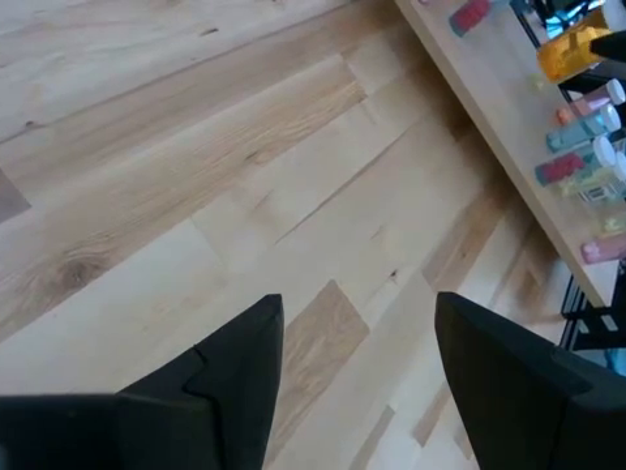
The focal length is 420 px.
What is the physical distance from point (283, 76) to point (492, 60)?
0.770 ft

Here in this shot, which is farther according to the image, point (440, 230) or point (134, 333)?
point (440, 230)

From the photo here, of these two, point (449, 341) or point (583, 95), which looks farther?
point (583, 95)

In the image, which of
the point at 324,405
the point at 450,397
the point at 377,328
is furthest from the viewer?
the point at 450,397

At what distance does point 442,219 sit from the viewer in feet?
1.234

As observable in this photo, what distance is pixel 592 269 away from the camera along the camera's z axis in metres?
0.419

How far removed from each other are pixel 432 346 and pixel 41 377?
0.836 feet

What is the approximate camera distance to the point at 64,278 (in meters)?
0.198

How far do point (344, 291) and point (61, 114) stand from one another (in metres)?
0.195

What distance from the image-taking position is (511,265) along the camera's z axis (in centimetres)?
42.2

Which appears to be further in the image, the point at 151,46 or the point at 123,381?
the point at 151,46

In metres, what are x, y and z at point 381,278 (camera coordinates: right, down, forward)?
(0.051, 0.033, 0.313)

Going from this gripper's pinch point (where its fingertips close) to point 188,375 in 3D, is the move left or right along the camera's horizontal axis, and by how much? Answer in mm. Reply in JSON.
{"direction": "left", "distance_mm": 31}

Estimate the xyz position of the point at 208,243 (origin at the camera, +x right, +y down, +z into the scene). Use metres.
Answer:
(-0.060, 0.005, 0.244)

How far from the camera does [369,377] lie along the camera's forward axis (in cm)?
28.3

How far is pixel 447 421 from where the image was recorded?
31.2cm

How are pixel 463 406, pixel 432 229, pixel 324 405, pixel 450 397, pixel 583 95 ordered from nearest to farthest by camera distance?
pixel 463 406 < pixel 324 405 < pixel 450 397 < pixel 432 229 < pixel 583 95

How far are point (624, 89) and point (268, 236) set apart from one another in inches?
18.37

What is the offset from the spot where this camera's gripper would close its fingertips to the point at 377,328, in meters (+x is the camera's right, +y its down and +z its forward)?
(0.034, 0.046, 0.189)

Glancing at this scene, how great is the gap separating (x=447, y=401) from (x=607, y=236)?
0.245m

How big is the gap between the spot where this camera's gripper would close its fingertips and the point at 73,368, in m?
0.150

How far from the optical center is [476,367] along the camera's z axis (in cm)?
8.2

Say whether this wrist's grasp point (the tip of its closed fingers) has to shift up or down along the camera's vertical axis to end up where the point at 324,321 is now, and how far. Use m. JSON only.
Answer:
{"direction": "down", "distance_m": 0.036}

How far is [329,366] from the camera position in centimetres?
26.7

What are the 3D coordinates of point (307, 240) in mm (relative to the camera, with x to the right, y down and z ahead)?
(-4, 4, 284)

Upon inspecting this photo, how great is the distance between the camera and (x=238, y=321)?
8.7 cm

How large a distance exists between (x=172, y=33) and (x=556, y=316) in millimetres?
446
